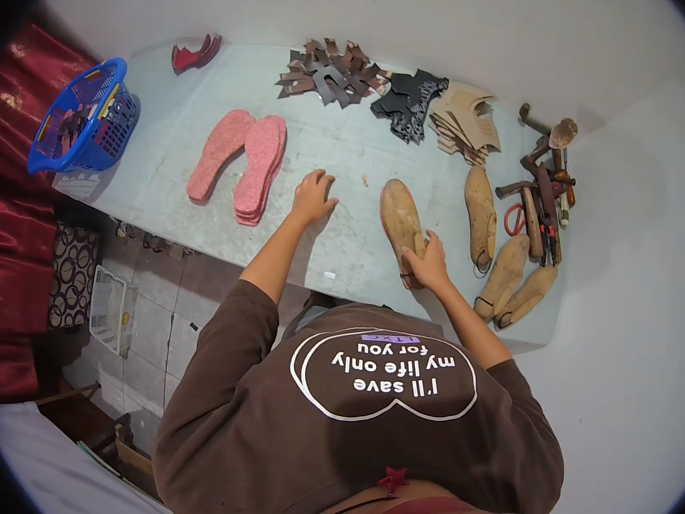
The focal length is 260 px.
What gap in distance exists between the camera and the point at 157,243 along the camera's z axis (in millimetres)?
1090

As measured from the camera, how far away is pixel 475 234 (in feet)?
1.81

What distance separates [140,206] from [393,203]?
0.68 meters

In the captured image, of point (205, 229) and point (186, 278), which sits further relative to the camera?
point (186, 278)

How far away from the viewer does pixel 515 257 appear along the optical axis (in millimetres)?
532

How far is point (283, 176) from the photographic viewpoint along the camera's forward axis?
0.59 m

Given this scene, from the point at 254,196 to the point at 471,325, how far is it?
49.5 cm

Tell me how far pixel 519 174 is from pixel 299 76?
27.34 inches

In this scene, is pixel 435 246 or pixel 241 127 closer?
pixel 435 246

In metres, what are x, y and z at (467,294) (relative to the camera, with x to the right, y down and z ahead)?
(0.291, 0.088, 0.566)

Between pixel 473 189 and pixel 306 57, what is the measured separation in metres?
0.59

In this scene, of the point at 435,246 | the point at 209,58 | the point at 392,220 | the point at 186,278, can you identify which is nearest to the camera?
the point at 435,246

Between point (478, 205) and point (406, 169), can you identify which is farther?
point (406, 169)

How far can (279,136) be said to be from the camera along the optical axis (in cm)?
56.9

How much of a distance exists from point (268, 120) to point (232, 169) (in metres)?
0.15

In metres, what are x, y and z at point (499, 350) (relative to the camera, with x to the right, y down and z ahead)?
(0.254, 0.155, 0.355)

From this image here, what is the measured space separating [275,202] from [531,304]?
65.0 cm

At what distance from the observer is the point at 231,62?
0.63 meters

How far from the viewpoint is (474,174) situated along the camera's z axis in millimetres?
574

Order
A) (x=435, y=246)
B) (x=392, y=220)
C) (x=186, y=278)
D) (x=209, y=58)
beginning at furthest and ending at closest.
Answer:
1. (x=186, y=278)
2. (x=209, y=58)
3. (x=392, y=220)
4. (x=435, y=246)

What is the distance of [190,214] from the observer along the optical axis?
57.2 centimetres

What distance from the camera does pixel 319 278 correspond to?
1.845 ft

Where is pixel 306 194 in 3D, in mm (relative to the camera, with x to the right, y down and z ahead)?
(-75, -129, 534)
